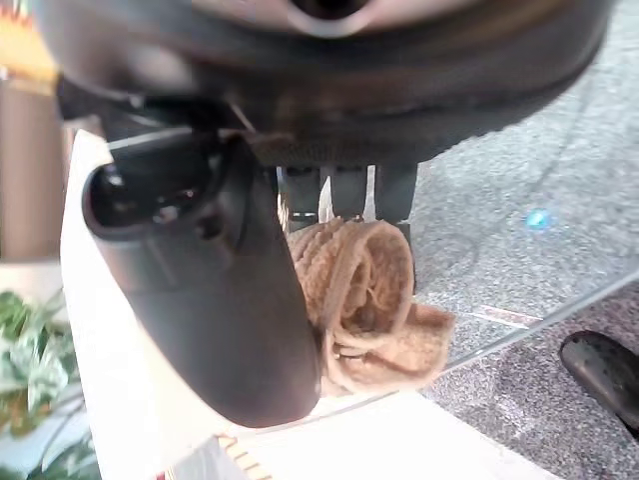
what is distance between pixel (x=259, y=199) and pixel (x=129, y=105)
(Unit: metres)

0.028 metres

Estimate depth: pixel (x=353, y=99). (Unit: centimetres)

5.2 centimetres

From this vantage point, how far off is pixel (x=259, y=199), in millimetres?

68 millimetres

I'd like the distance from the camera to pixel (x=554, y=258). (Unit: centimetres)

41.8 centimetres

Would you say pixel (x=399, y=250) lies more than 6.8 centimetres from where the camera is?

yep

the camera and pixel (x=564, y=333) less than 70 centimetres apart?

yep

